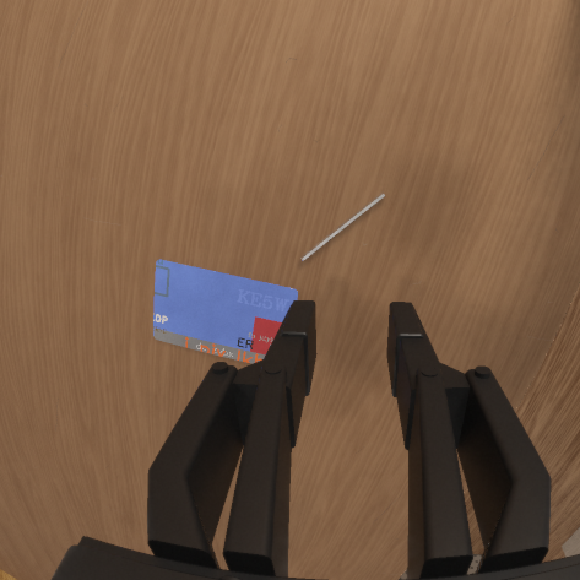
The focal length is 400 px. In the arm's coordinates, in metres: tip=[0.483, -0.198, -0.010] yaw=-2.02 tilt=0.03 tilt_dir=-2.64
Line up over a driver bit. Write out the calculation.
Driver bit: pixel (343, 226)
Going straight down, the gripper lands at: (350, 278)
Gap right in the image ≈ -0.003 m
Gap up in the image ≈ 0.030 m
Image right, in the arm's axes = (cos(yaw), sin(yaw)) = (cos(-2.02), sin(-2.02)) = (-0.434, -0.901)
Image up, in the arm's axes = (-sin(yaw), cos(yaw)) = (0.901, -0.434)
Move = gap right · image right + gap up · image up = -0.003 · (-0.434, -0.901) + 0.030 · (0.901, -0.434) = (0.028, -0.010) m
Target = tip + move = (0.483, -0.198) + (0.028, -0.010) = (0.511, -0.208) m
Distance to move = √(0.028² + (-0.010)²) = 0.030 m
Already lined up (within 0.02 m)? 0.030 ≥ 0.02, so no
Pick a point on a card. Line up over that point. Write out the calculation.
Card: pixel (217, 310)
Going straight down, the gripper lands at: (350, 278)
Gap right in the image ≈ -0.077 m
Gap up in the image ≈ -0.020 m
Image right, in the arm's axes = (cos(yaw), sin(yaw)) = (cos(-2.02), sin(-2.02)) = (-0.434, -0.901)
Image up, in the arm's axes = (-sin(yaw), cos(yaw)) = (0.901, -0.434)
Move = gap right · image right + gap up · image up = -0.077 · (-0.434, -0.901) + (-0.020) · (0.901, -0.434) = (0.015, 0.078) m
Target = tip + move = (0.483, -0.198) + (0.015, 0.078) = (0.498, -0.120) m
Distance to move = √(0.015² + 0.078²) = 0.079 m
Already lined up (within 0.02 m)? 0.079 ≥ 0.02, so no
